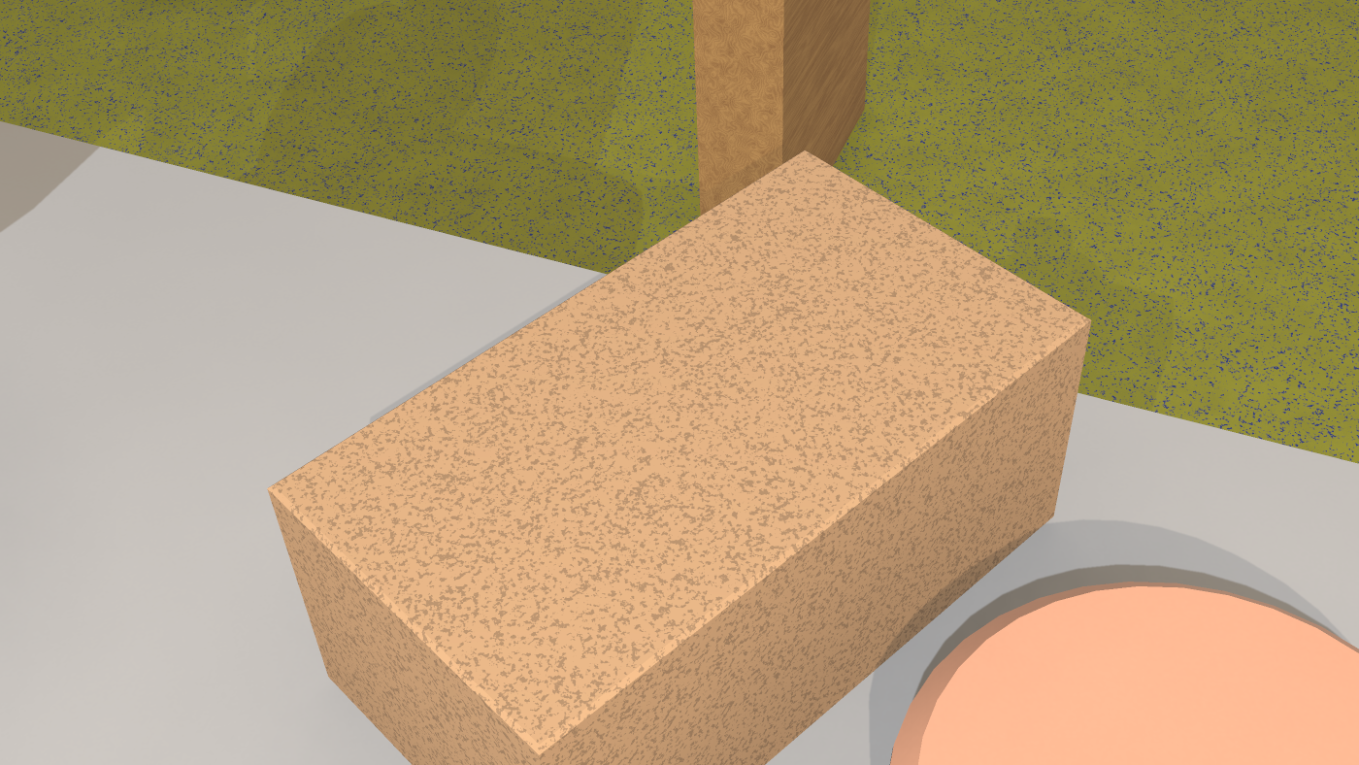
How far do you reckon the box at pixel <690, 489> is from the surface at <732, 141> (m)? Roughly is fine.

I get 1.35 m.

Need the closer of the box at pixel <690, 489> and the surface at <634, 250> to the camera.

The box at pixel <690, 489> is nearer the lens.

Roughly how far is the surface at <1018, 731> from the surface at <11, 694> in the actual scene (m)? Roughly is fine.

Looks like 0.17 m.

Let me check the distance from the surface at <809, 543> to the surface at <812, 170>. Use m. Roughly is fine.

About 0.09 m, straight-line.

